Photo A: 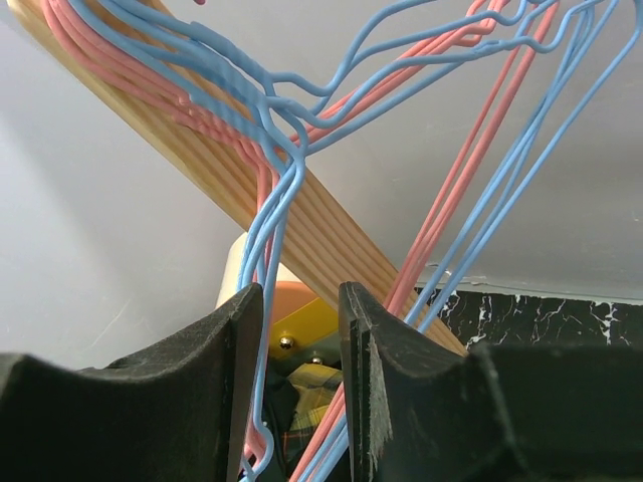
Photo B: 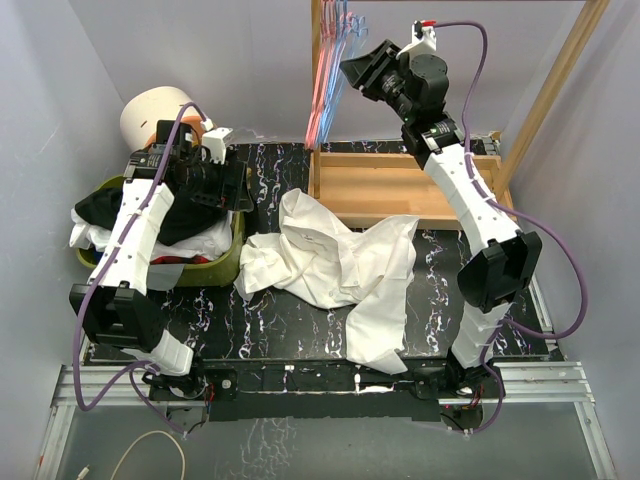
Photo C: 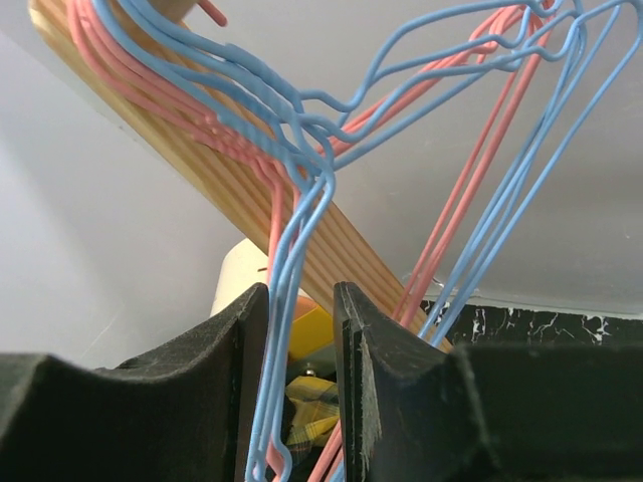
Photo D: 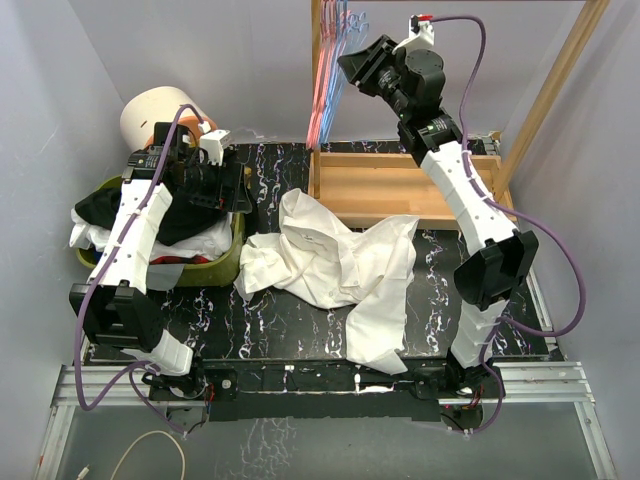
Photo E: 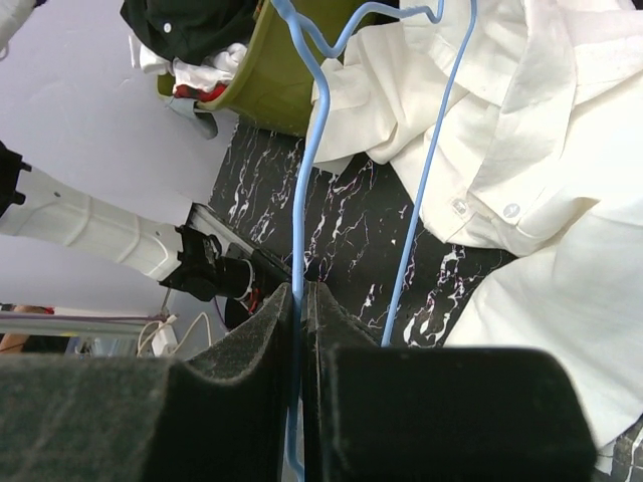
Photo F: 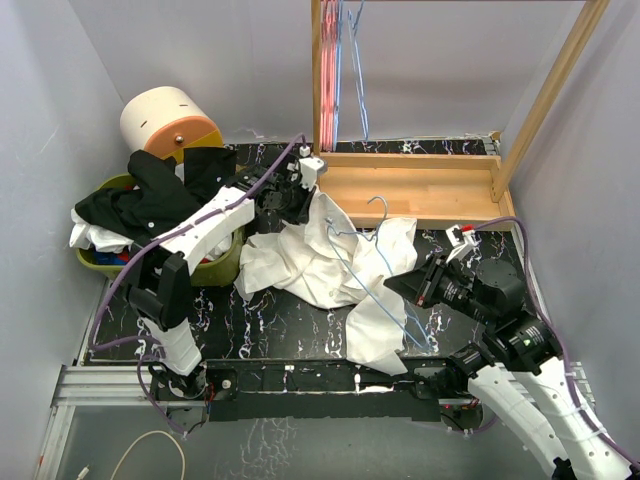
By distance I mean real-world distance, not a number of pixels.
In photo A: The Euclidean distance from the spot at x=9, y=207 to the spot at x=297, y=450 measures 22.1 in.
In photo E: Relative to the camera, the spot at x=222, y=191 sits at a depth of 31.2 in.
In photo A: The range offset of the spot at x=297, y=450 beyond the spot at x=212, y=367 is 14.7 in.
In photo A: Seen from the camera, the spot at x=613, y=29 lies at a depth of 11.0 in.
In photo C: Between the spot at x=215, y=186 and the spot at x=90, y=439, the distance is 5.9 in.
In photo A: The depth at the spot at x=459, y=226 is 21.6 in.
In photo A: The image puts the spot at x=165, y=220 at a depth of 29.5 in.
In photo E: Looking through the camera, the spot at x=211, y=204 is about 32.3 in away.
